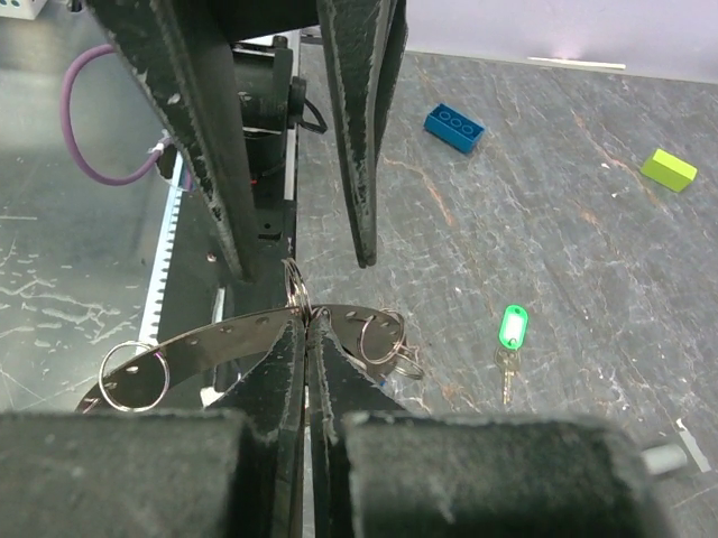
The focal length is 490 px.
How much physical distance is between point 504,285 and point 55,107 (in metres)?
0.522

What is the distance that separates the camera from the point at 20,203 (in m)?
0.438

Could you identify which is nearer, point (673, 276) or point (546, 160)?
point (673, 276)

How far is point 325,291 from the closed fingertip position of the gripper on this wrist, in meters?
0.310

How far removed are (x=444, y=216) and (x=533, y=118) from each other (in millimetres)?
224

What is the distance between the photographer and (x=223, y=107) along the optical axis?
0.124 metres

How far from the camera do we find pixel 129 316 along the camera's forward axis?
0.404 metres

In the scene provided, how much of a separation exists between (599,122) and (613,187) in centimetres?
11.4

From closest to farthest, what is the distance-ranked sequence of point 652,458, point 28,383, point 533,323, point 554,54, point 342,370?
point 342,370
point 28,383
point 652,458
point 533,323
point 554,54

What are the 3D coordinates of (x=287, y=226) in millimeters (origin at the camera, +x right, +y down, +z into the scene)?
(-73, -42, 487)

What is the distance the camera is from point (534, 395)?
447 mm

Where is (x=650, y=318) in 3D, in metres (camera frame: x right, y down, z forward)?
(0.292, 0.050, 0.516)

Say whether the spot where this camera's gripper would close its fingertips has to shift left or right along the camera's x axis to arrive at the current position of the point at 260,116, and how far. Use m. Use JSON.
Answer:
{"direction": "left", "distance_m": 0.068}

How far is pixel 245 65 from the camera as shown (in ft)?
1.273

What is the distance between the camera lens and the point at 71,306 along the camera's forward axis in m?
0.398

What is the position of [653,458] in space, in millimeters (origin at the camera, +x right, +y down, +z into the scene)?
(237, 154, 414)

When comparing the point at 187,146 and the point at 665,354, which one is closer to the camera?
the point at 187,146

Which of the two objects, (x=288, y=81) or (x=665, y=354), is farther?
(x=665, y=354)

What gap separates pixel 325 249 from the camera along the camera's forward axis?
0.483 meters

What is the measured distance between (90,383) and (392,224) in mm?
320

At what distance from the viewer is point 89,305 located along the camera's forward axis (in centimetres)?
40.1

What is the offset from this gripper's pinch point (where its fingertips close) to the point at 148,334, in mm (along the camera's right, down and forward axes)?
(-164, 39, 250)

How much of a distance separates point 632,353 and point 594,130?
1.030 feet

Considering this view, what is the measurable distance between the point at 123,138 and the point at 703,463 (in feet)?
2.018

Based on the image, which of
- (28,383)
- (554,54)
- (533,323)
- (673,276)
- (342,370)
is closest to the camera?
(342,370)

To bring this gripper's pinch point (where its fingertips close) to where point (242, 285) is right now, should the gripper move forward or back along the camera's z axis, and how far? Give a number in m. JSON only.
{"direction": "forward", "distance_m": 0.293}

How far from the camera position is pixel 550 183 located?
59.2 cm
